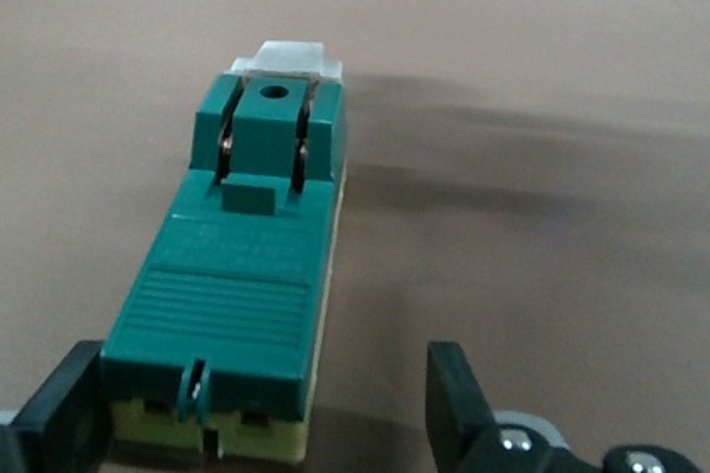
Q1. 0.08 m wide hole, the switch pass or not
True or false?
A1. True.

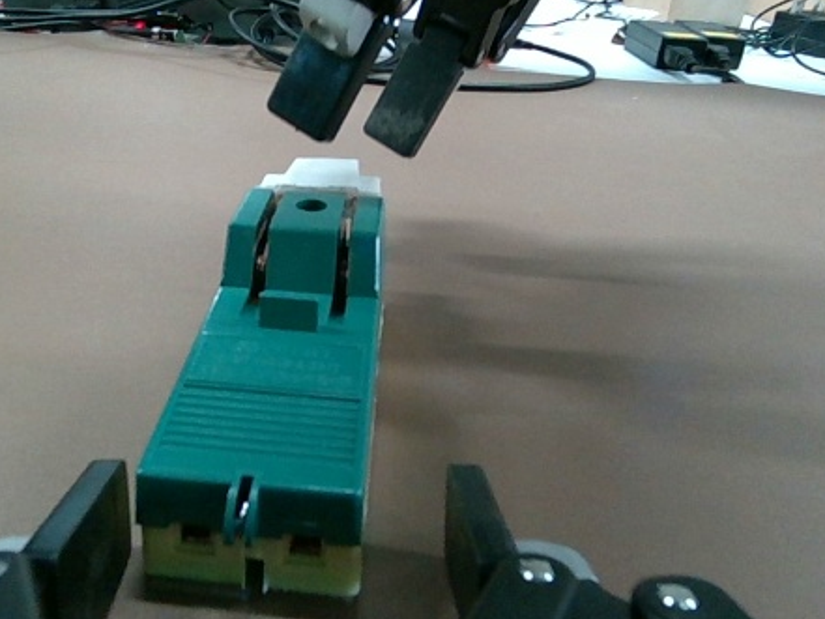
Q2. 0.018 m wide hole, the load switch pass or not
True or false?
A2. False.

